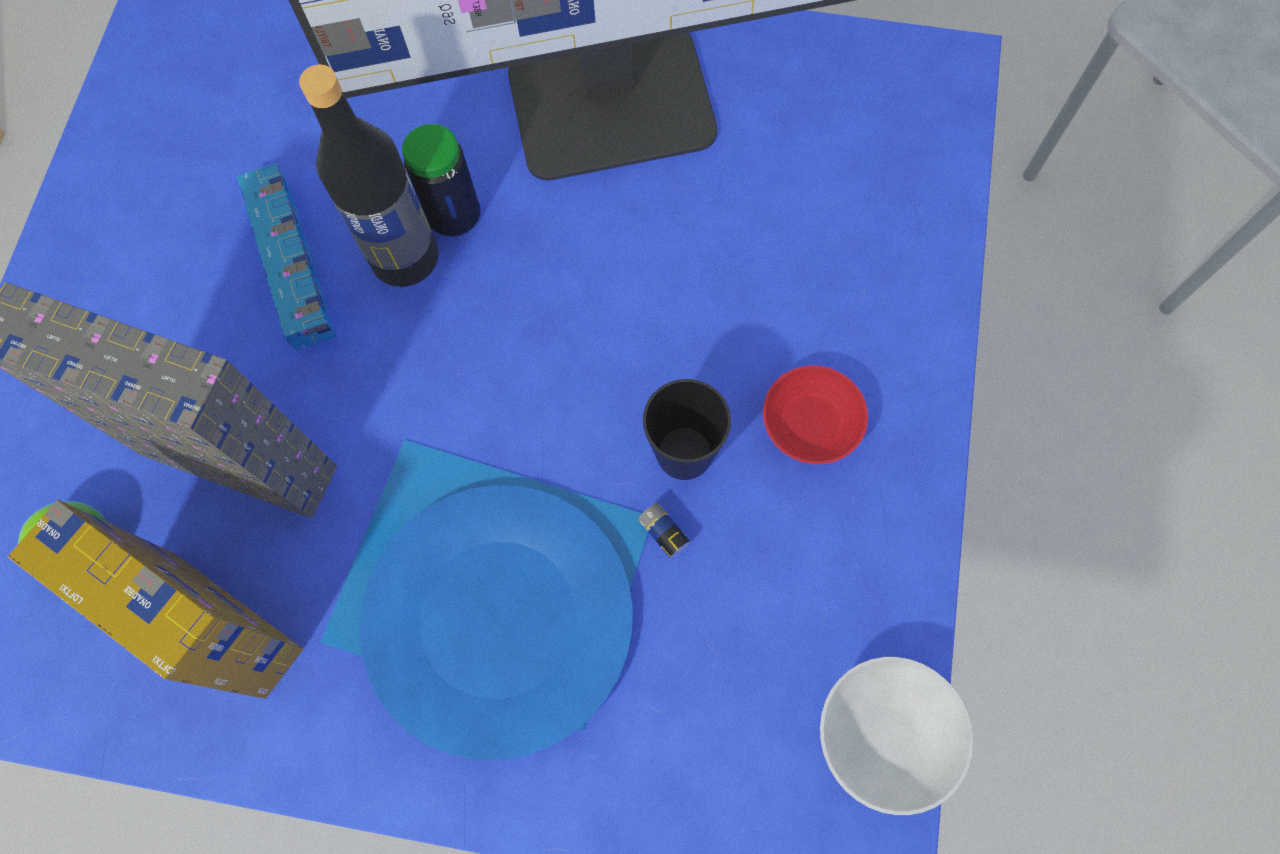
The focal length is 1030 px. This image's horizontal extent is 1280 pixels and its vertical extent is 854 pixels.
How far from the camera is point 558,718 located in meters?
0.956

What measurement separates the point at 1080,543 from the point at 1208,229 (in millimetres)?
727

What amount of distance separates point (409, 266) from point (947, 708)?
0.688 meters

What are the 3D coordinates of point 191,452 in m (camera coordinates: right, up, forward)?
(-0.389, -0.022, 0.894)

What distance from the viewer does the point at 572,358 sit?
42.82 inches

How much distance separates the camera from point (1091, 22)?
88.23 inches

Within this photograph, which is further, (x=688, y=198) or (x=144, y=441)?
(x=688, y=198)

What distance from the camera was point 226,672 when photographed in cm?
87.0

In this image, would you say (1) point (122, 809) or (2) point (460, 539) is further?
(1) point (122, 809)

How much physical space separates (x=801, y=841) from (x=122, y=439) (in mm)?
739

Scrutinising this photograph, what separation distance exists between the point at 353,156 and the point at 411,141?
0.121m

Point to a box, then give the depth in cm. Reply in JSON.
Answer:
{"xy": [286, 257], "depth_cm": 109.1}

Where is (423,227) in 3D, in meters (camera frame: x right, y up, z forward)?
(-0.223, 0.205, 1.060)

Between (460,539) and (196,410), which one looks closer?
(196,410)

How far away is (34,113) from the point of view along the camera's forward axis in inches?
87.31

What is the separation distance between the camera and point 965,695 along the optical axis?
70.58 inches

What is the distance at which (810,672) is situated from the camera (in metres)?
0.979

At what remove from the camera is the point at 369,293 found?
1117mm

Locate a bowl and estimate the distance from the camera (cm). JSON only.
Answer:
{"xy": [815, 414], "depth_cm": 105.8}
